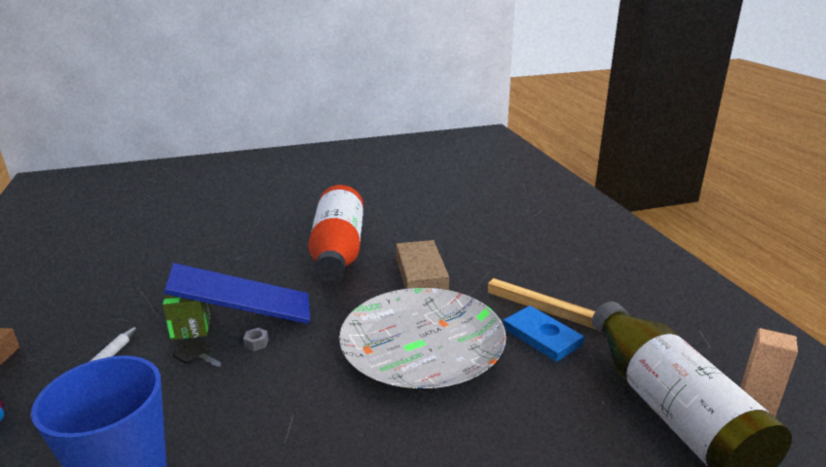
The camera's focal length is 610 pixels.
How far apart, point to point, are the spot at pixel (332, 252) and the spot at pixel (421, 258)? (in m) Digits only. 0.097
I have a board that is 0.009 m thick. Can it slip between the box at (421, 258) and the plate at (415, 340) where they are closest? No.
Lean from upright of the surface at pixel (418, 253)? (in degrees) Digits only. 90
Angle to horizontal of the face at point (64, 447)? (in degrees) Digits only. 82
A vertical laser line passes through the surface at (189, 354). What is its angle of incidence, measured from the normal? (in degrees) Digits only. 1
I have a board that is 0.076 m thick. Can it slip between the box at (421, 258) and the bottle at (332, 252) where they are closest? No.
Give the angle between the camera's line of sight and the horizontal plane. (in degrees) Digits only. 27
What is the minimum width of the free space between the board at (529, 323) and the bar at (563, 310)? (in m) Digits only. 0.011
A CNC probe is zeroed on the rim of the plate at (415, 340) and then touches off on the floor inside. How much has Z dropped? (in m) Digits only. 0.011
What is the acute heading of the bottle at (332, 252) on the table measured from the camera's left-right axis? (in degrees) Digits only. 88
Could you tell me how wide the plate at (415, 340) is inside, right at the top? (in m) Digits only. 0.147
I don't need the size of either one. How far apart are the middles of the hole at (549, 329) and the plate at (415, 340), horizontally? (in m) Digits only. 0.117
